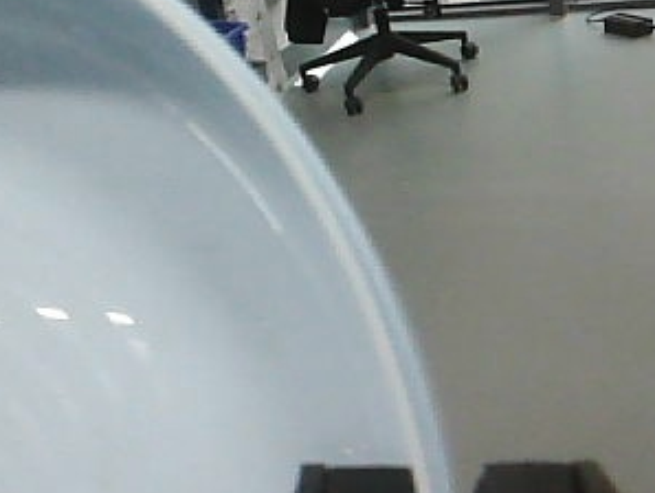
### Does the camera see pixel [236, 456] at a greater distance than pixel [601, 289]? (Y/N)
N

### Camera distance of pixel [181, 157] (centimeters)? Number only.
14.3

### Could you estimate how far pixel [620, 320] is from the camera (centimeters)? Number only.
199.7

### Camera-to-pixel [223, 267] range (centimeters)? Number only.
14.3

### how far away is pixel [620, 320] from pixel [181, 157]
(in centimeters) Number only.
194.5

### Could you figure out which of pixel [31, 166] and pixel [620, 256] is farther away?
pixel [620, 256]

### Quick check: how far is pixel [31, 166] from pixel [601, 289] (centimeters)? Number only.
204.8

